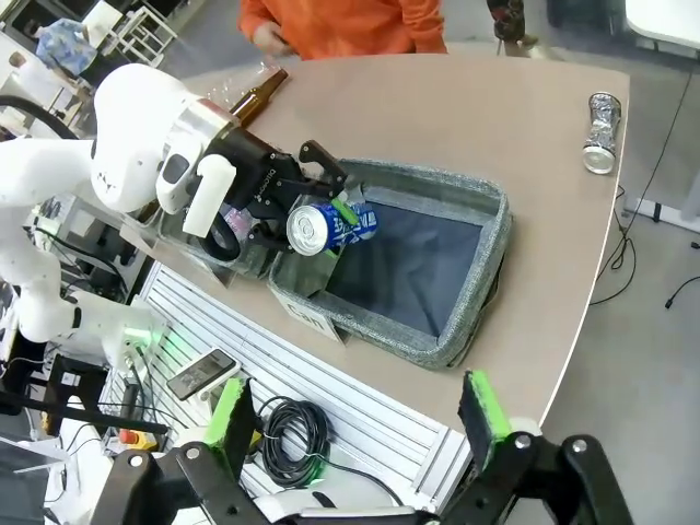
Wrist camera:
Report the depth value at point [290, 74].
I'd say 88.4 centimeters.
Need to know how much deeper point [610, 377] is than point [461, 158].
That's about 48.5 centimeters.
Is point [432, 30] further away from the camera than point [608, 43]?
No.
Is point [439, 213] further away from the camera than point [506, 349]?
Yes.
